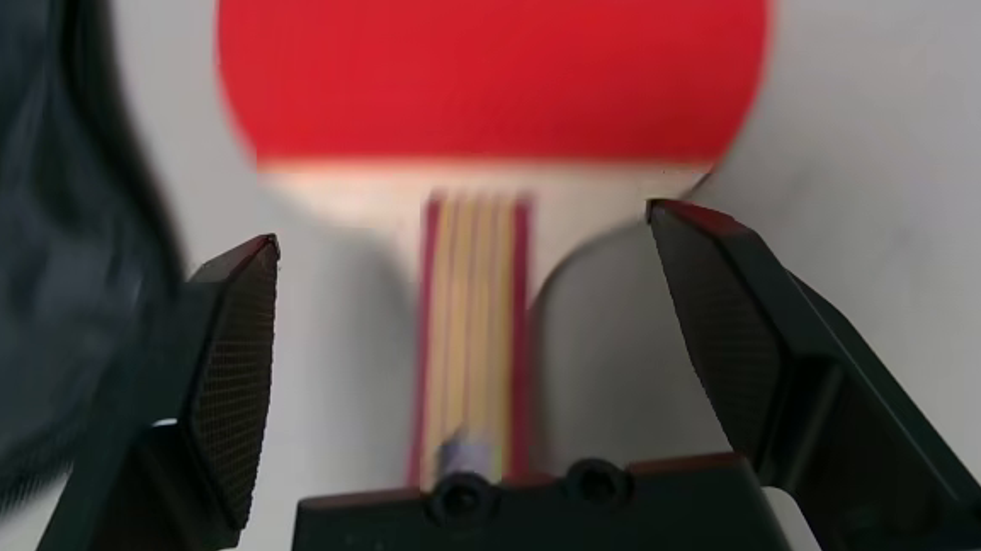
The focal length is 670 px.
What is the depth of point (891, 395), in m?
0.077
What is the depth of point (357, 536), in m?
0.063
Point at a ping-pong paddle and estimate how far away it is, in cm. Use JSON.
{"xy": [495, 0], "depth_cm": 19.0}
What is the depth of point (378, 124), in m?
0.185
